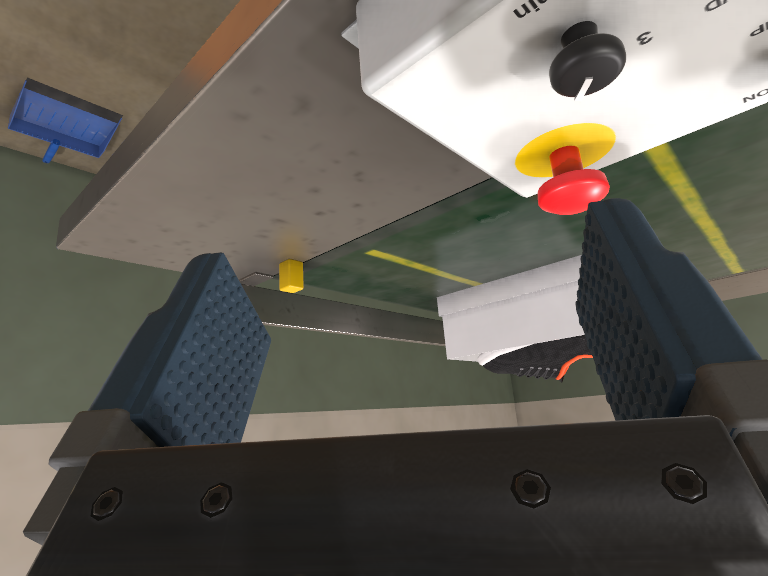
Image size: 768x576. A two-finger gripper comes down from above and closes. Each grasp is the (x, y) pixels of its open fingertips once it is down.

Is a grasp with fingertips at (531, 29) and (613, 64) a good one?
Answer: Yes

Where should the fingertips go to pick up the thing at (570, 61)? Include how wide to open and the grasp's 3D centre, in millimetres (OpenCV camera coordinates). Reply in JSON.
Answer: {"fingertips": [[520, 68], [648, 13]], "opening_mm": 52, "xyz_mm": [85, -106, 198]}

